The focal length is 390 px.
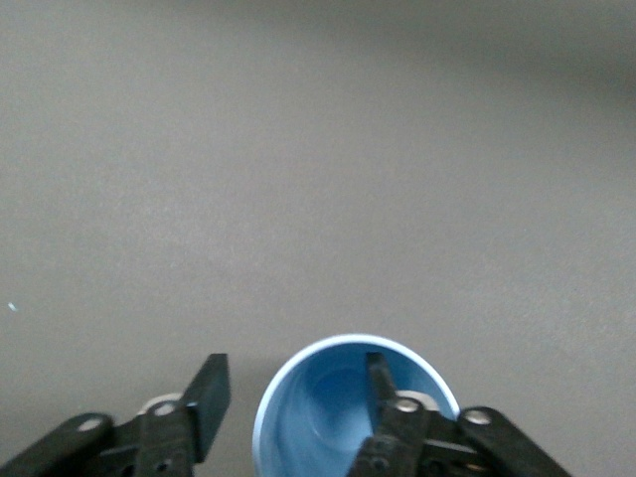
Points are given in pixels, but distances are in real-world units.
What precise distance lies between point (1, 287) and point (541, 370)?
0.36 meters

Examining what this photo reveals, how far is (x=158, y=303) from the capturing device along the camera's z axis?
0.851ft

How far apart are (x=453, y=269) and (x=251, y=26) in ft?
0.86

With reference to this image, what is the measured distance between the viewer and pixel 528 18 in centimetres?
32.8

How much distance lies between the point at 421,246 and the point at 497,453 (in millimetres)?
186

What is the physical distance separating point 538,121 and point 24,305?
15.66 inches

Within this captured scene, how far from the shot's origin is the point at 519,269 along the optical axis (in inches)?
10.39

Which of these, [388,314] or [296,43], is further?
[296,43]

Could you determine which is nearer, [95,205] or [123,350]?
[123,350]

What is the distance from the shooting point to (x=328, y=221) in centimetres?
27.6

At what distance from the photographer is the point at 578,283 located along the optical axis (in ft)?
0.85

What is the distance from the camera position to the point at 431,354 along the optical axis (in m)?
0.25

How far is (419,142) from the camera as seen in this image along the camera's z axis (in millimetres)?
294

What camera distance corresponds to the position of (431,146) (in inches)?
11.52

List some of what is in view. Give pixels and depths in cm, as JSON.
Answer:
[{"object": "cup", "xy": [339, 416], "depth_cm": 22.9}]

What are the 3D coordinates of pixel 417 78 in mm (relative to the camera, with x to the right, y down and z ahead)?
(79, -134, 311)

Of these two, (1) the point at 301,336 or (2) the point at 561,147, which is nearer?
(1) the point at 301,336

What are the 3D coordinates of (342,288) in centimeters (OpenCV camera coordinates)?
(1.4, 3.1, 26.2)
